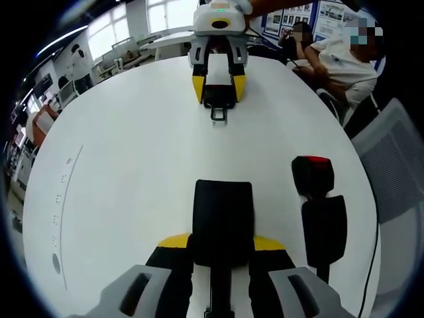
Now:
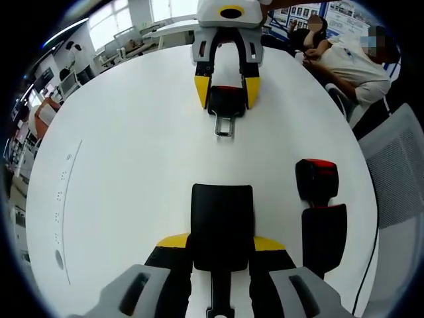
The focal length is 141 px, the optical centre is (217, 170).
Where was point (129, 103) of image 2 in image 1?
[129, 109]
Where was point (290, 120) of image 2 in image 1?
[284, 122]
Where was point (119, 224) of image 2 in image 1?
[119, 225]
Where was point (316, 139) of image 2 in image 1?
[310, 139]
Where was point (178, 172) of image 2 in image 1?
[179, 172]
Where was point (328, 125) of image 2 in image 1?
[321, 126]
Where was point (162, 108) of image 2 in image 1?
[162, 113]
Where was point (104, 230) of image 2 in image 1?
[103, 231]
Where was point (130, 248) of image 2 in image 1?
[130, 248]
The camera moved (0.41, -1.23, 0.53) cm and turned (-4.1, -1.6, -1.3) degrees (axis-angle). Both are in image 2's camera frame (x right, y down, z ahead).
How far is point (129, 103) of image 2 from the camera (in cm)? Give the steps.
In image 1: (129, 109)
Lens distortion: too large to triangulate
Depth by eye ≈ 21.1 cm
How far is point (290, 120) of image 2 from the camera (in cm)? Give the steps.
In image 1: (284, 122)
Lens distortion: too large to triangulate
Depth by eye ≈ 18.5 cm
